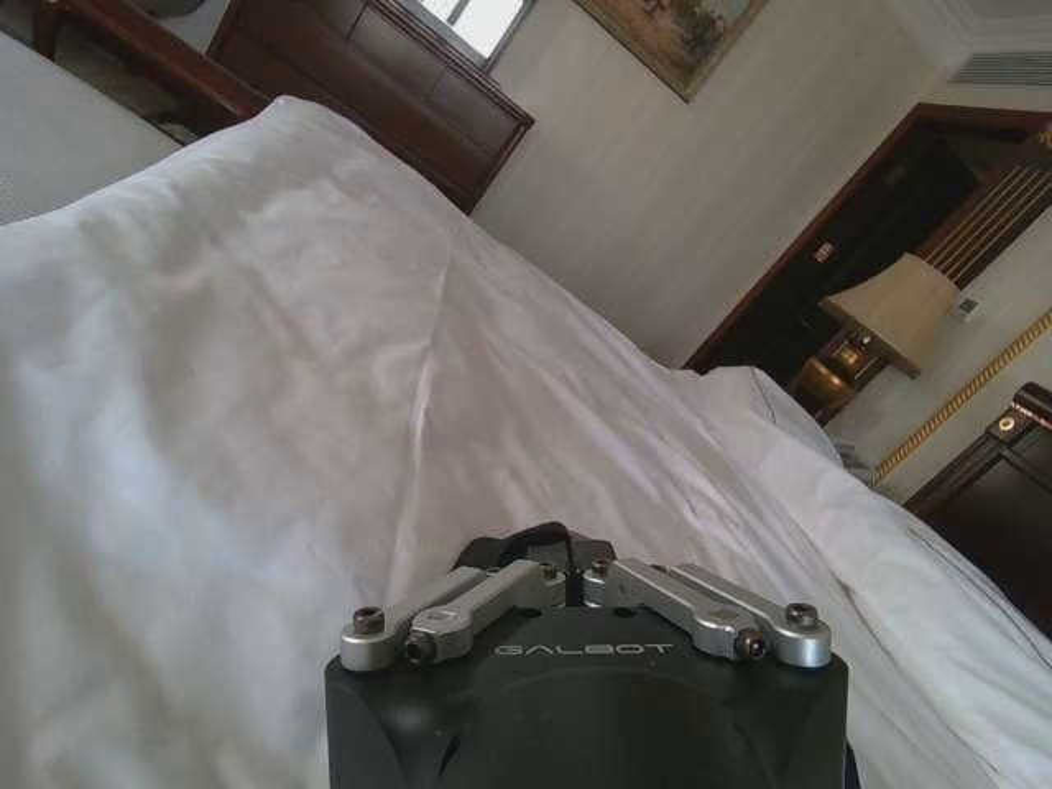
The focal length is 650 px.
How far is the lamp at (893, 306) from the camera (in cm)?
231.4
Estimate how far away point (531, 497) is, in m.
0.537
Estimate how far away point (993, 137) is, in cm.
273.5
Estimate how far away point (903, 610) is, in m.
0.864
